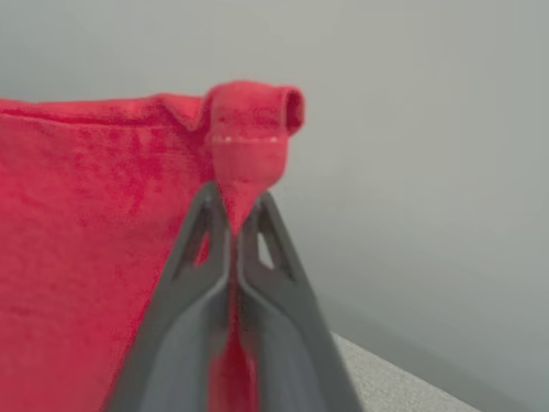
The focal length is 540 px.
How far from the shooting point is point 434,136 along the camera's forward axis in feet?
1.582

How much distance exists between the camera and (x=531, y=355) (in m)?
0.581

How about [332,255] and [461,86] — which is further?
[332,255]

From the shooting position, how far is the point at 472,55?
427 mm

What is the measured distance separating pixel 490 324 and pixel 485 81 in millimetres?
263

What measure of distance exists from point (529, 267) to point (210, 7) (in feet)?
1.240

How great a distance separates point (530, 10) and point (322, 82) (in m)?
0.175

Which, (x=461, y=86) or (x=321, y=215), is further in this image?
(x=321, y=215)

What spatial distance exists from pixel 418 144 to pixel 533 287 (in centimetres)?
17.2

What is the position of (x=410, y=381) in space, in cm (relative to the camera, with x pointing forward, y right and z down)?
(44.1, 10.1, 13.2)

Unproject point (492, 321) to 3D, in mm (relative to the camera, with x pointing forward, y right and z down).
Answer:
(578, 213, 112)

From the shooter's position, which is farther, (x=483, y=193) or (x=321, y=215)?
(x=321, y=215)

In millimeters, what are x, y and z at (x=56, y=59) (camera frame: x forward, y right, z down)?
(645, -276, -184)

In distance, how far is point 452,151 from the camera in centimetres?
48.3

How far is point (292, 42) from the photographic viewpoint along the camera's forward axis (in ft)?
1.593

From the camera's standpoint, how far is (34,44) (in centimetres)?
65.0

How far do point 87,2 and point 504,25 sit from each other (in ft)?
1.381

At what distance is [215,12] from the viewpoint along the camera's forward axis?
19.73 inches

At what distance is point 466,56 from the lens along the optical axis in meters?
0.430

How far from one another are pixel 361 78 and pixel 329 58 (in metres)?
0.033

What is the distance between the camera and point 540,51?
0.405 metres
